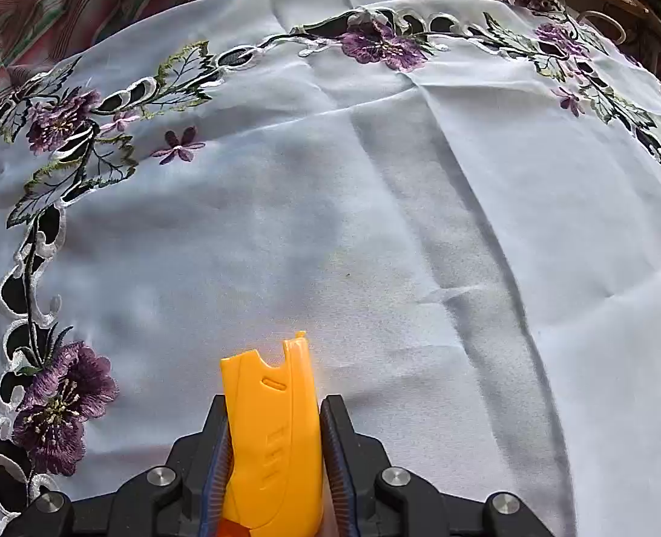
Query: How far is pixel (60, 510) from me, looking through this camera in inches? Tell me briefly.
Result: I'd estimate 2.0 inches.
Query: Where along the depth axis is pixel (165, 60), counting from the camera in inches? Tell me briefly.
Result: About 8.9 inches.
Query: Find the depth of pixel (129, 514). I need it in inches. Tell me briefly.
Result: 2.2 inches from the camera.
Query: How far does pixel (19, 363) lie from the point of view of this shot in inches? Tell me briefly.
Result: Approximately 4.9 inches.
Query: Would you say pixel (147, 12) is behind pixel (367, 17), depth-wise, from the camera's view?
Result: yes
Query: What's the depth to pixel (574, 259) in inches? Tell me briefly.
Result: 6.1 inches from the camera.
